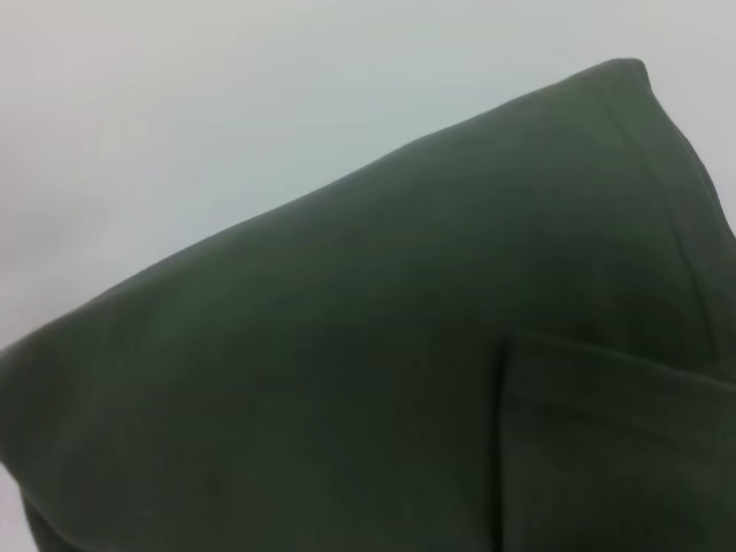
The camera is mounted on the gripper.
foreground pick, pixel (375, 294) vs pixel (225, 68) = pixel (375, 294)
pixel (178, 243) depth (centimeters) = 23.7
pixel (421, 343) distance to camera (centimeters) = 19.9
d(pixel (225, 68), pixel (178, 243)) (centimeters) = 7.1
